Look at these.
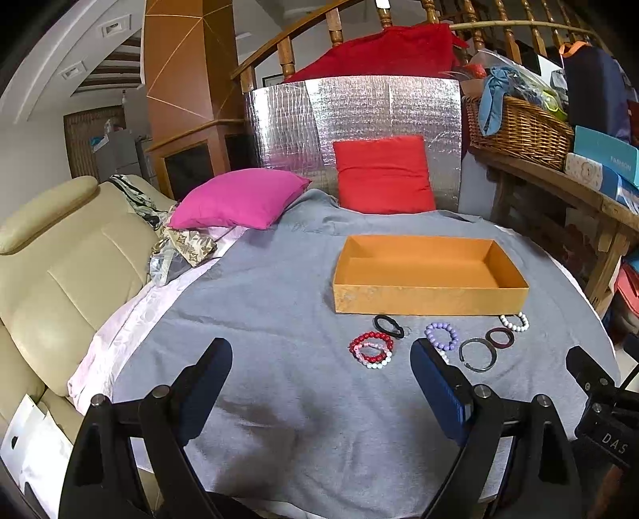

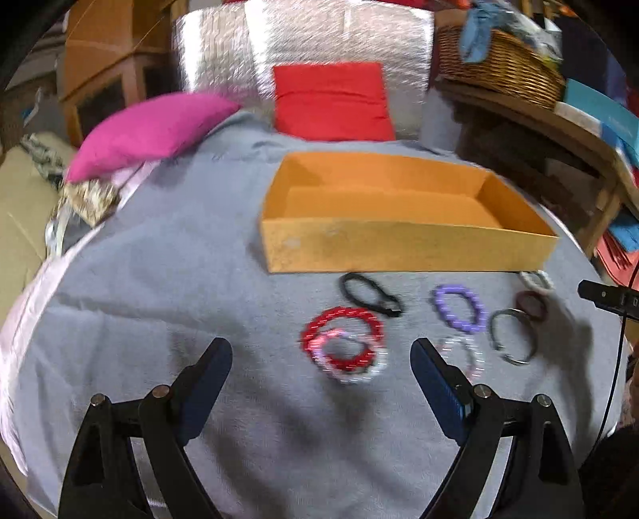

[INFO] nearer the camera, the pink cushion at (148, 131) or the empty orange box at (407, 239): The empty orange box.
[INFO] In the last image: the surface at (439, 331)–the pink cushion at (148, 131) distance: 0.54 m.
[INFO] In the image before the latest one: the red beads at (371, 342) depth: 0.37 m.
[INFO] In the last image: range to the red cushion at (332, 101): 0.67 m.
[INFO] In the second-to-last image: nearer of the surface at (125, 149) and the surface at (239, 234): The surface at (239, 234).
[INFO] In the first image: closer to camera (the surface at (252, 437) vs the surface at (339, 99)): The surface at (252, 437).
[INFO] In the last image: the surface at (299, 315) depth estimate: 0.21 m.
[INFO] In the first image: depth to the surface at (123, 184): 0.75 m.
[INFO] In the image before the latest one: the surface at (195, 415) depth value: 0.07 m.
